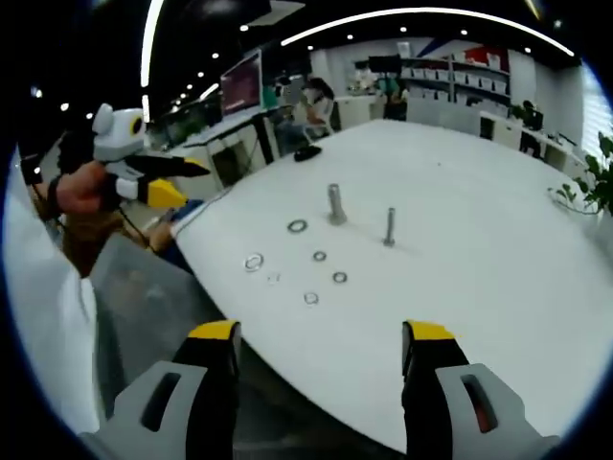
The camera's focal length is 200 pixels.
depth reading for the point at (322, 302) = 24 centimeters
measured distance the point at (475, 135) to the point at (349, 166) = 83 centimeters
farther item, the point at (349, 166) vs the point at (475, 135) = The point at (475, 135)
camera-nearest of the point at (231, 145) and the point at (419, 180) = The point at (419, 180)
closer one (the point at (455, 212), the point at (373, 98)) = The point at (455, 212)
